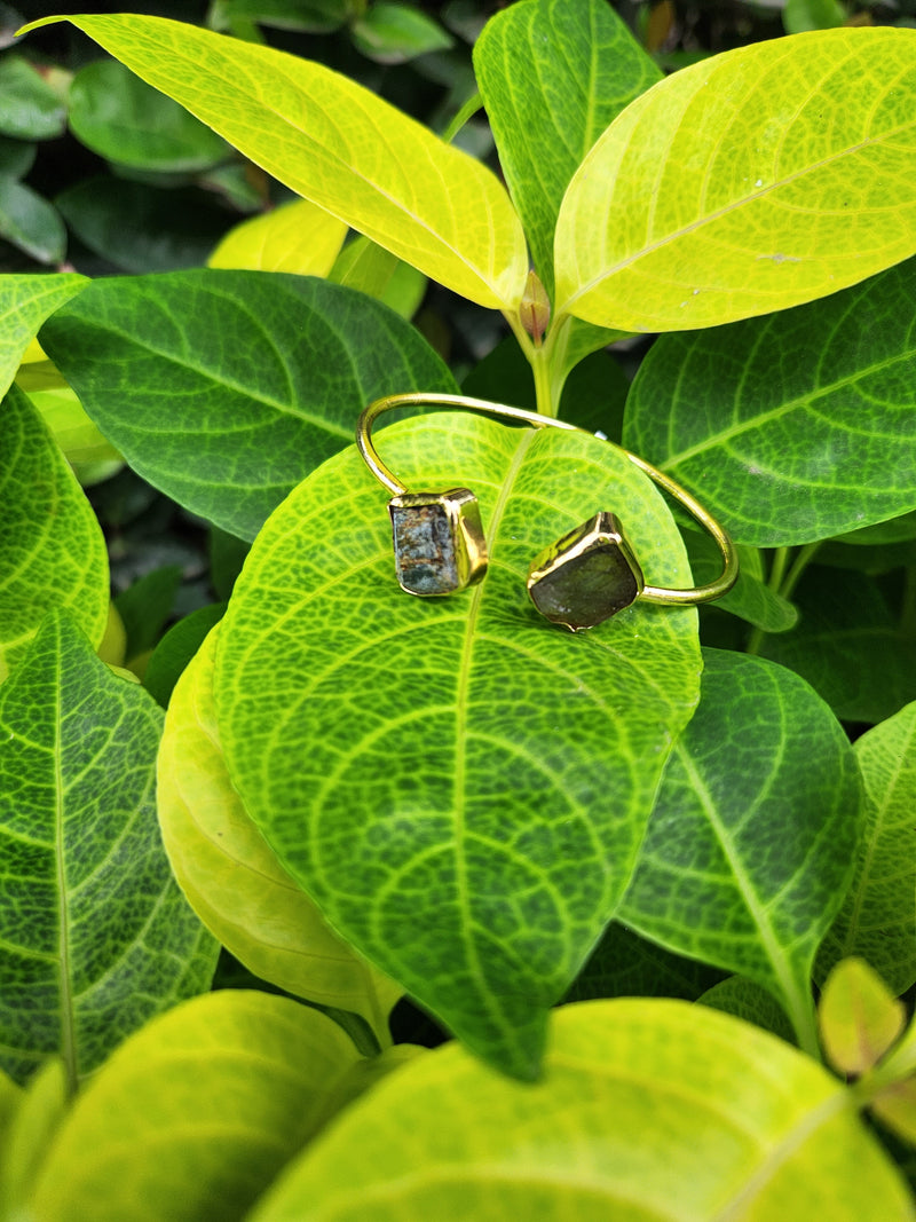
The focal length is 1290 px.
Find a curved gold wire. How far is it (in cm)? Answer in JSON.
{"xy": [569, 427], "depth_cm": 22.9}
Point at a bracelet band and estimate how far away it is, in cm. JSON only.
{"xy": [559, 568], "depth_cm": 19.4}
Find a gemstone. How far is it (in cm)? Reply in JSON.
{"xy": [585, 575], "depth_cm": 19.1}
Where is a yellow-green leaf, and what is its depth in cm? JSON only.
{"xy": [336, 150], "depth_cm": 22.2}
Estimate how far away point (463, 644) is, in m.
0.19
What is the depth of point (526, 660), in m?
0.19
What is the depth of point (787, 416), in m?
0.24
